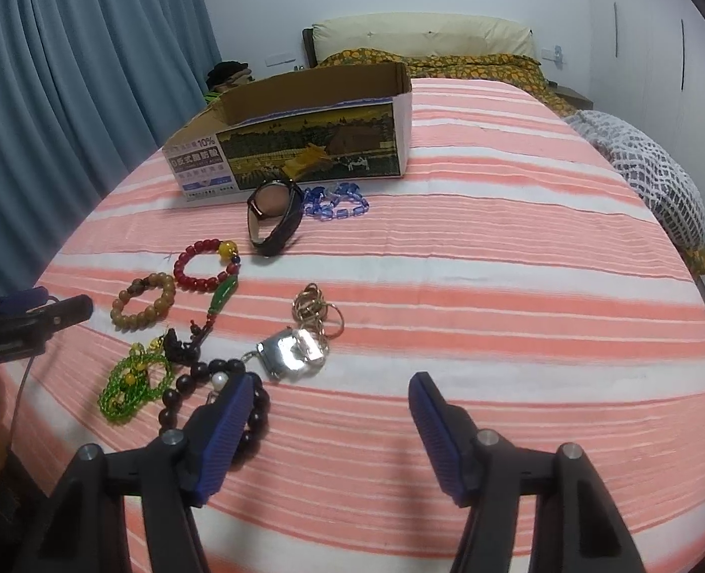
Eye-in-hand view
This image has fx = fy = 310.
The depth of the silver charm located at 305,338 is 17 cm.
The 3D distance between the silver charm located at 305,338 and the green pendant located at 223,294 comes to 8 cm.
As the crow flies, point 509,426 to point 546,232 is 16 cm.
The distance from the camera to the green pendant located at 223,294 is 21 cm.
Point 369,38 sits 156 cm from the camera.
In the real scene, point 373,431 and point 506,132 are separated by 39 cm, point to point.
From point 369,38 to point 439,436 it is 225 cm.
